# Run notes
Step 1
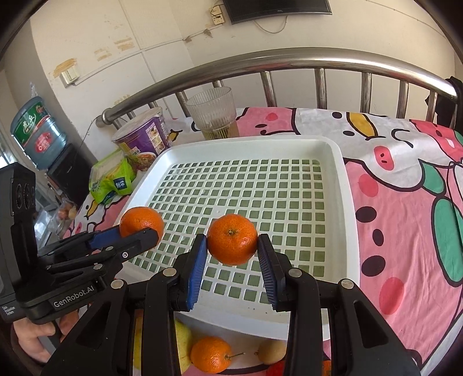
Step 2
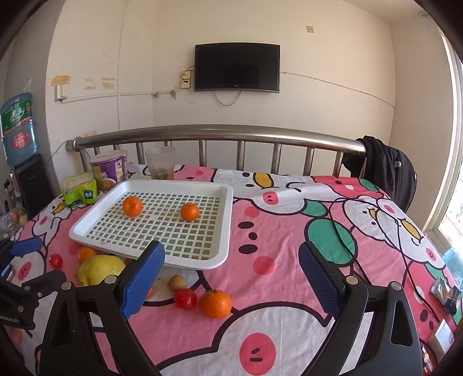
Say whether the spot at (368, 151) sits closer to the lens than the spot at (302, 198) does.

No

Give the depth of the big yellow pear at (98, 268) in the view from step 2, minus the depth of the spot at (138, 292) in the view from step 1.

94 millimeters

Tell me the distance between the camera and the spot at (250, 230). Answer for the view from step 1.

118 millimeters

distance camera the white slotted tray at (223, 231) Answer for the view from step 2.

284 millimeters

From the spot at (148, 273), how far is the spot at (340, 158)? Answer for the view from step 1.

287 millimeters

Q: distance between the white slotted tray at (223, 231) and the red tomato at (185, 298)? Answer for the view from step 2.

127 millimeters

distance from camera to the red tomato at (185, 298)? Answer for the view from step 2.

185 millimeters

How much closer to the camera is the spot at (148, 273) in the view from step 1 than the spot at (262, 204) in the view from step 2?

235 millimeters

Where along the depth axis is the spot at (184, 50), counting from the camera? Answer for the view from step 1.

1150 millimeters

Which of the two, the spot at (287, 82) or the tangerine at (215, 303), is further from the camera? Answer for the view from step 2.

The spot at (287, 82)

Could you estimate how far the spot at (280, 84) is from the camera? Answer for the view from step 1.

1213 millimeters

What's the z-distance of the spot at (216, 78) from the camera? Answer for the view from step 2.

1321 millimeters

